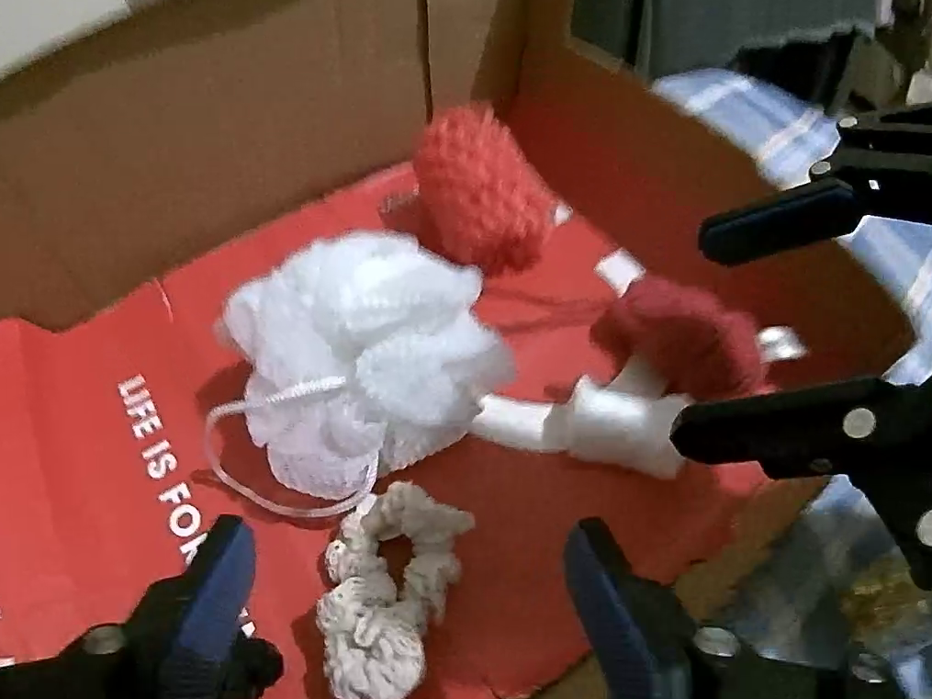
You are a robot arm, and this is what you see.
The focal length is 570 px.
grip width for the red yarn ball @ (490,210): 5.7 centimeters
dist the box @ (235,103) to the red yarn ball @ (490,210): 12.8 centimeters
